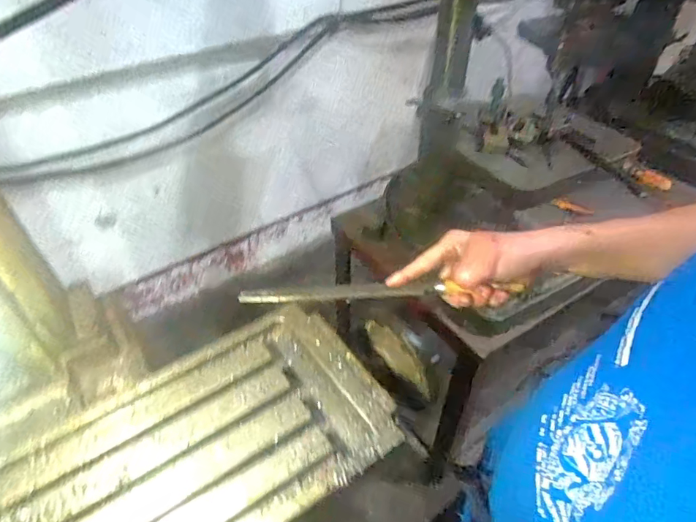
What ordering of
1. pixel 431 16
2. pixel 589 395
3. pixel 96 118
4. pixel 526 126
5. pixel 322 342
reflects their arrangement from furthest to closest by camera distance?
pixel 431 16 → pixel 96 118 → pixel 526 126 → pixel 322 342 → pixel 589 395

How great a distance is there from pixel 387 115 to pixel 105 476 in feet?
5.87

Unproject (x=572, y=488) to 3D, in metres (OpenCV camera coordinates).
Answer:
(0.153, 0.156, 0.324)

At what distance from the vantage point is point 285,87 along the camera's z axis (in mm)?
1599

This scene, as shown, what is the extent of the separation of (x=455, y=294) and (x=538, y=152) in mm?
459

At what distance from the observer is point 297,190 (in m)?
1.92

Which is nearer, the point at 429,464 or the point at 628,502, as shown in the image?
the point at 628,502

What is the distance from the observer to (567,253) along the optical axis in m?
0.43

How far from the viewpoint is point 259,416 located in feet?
1.74

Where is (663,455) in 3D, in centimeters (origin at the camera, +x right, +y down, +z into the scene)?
(16.6, 10.3, 25.4)

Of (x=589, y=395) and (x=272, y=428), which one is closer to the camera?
(x=589, y=395)

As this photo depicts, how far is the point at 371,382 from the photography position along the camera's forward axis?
559mm

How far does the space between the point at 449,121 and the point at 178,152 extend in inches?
37.23

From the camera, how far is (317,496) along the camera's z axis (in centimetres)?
46.2

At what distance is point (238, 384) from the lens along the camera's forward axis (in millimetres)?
562

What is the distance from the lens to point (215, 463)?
0.50m

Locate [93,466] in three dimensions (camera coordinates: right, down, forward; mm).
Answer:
(-284, 230, 487)

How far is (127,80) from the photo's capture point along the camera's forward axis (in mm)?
1223

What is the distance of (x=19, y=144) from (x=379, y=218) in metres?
0.98

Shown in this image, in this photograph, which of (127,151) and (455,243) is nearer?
(455,243)

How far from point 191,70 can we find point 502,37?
1.07 metres

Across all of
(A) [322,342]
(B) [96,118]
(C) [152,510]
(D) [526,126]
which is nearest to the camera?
(C) [152,510]

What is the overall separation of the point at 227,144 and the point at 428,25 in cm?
88.3
